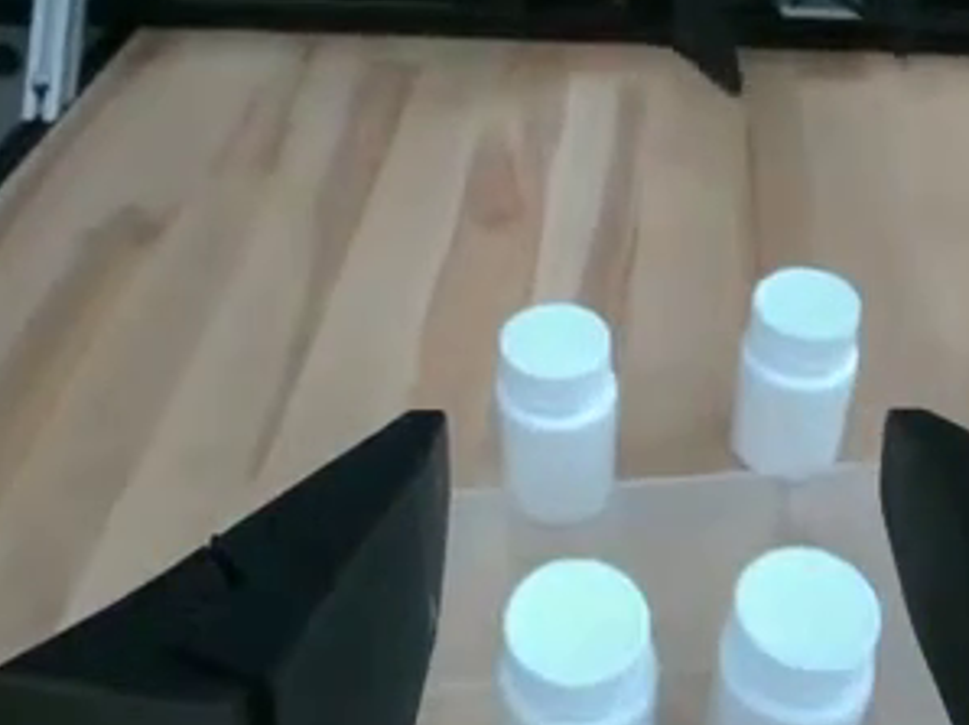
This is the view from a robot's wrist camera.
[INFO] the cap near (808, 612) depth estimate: 10 in
